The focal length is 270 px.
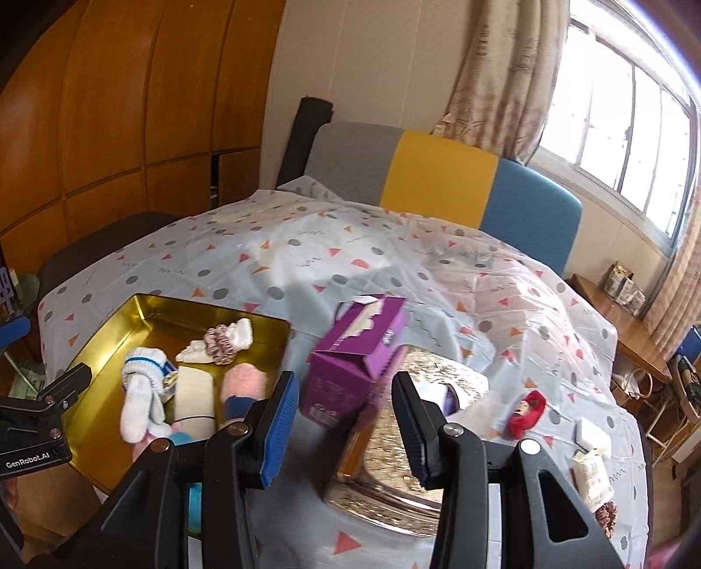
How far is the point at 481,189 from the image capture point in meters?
0.797

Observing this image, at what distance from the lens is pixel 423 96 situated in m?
0.901

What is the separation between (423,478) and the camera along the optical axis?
0.210 feet

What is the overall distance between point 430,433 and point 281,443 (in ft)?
0.170

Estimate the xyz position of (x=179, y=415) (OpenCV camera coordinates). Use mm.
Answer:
(-173, 115, 226)

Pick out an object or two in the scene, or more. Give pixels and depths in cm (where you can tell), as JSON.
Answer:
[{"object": "small packet", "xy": [591, 476]}, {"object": "shiny tissue box", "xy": [394, 472], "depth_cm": 16.5}, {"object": "white block", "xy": [594, 430]}, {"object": "purple box", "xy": [350, 372], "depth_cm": 21.8}, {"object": "tray", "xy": [127, 319], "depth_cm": 32.3}, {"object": "red fluffy clip", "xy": [528, 413], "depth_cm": 30.2}]

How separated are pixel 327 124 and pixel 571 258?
1.310 m

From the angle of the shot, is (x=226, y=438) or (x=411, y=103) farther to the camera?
(x=411, y=103)

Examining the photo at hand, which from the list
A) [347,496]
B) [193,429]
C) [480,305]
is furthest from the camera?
[480,305]

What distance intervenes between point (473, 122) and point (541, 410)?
1071 mm

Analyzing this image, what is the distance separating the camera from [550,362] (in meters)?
0.395

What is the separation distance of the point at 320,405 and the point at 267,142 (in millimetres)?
1594

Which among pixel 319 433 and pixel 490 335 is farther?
pixel 490 335

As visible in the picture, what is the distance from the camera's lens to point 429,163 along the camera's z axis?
2.787ft

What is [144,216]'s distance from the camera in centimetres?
75.4

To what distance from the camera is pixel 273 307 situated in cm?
43.6

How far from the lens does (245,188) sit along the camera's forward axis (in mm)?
1406

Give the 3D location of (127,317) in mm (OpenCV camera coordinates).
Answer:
(-342, 19, 322)
